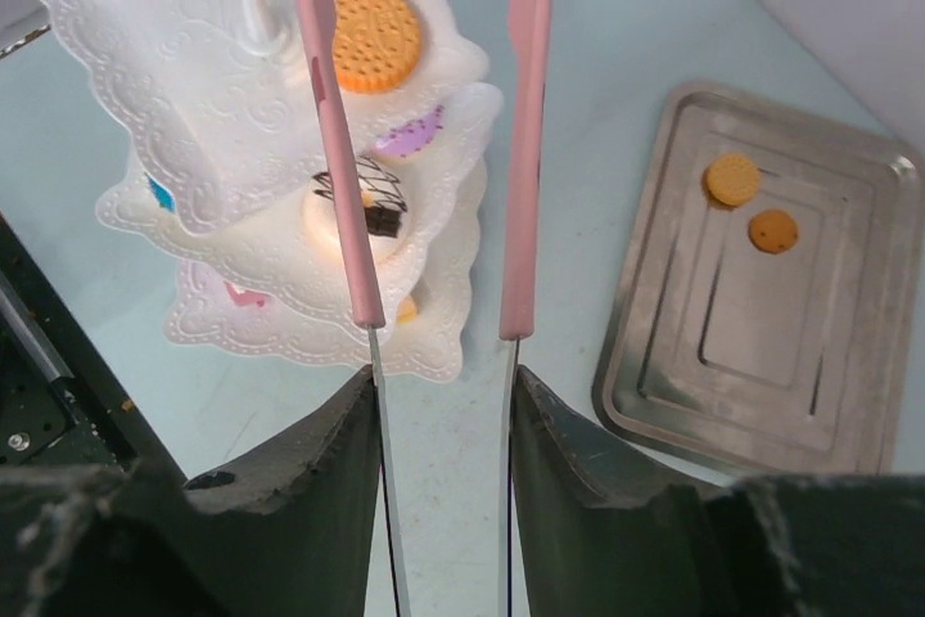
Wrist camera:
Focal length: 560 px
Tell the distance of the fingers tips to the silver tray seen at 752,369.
Approx. 42.9 cm
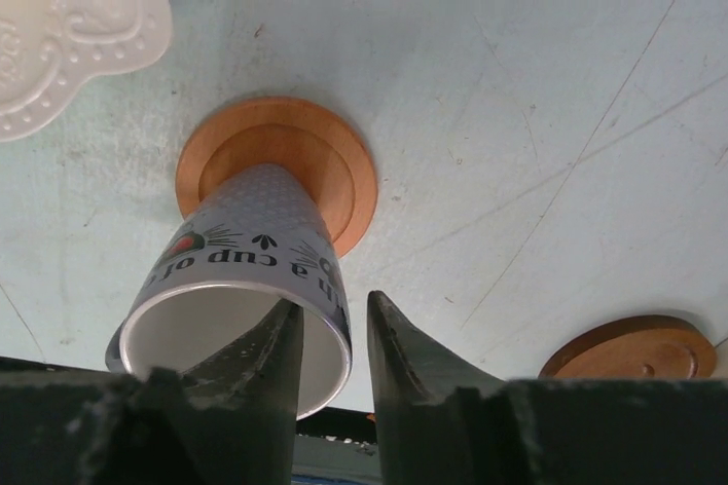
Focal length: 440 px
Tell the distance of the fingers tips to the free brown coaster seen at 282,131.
Approx. 7.7 cm
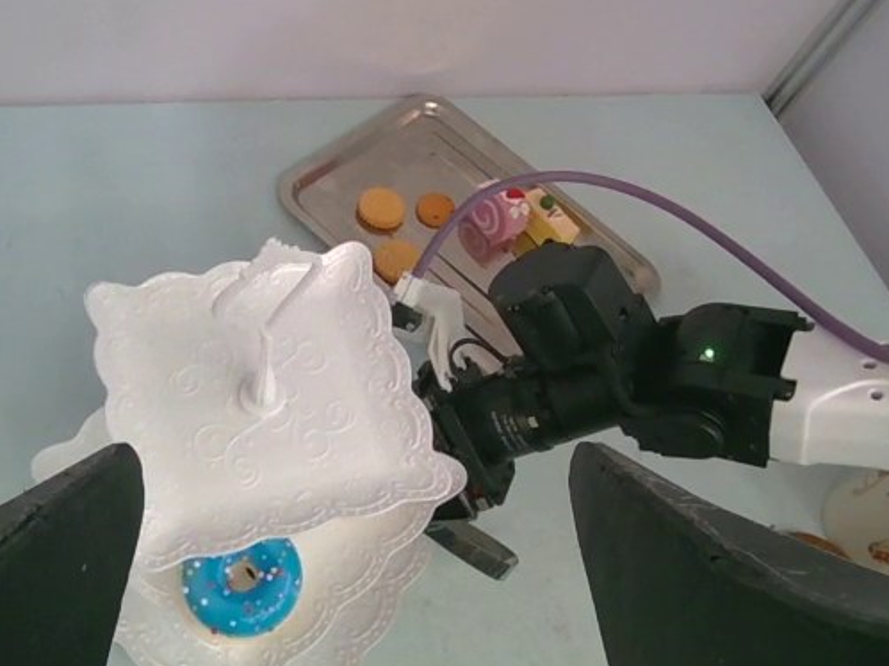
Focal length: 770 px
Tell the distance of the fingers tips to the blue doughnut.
Approx. 29.4 cm
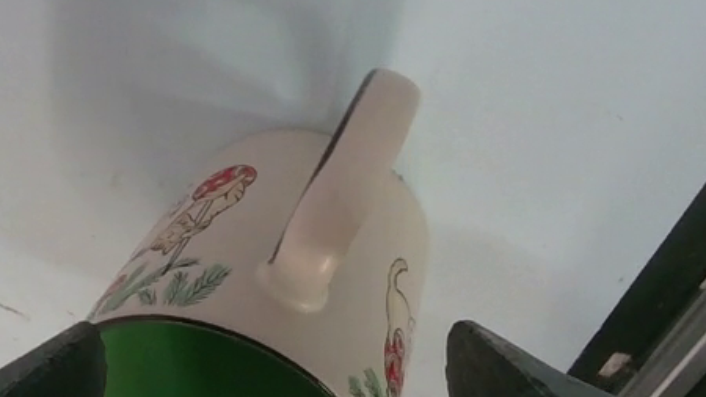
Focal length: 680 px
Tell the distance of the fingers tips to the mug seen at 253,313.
Approx. 2.1 cm
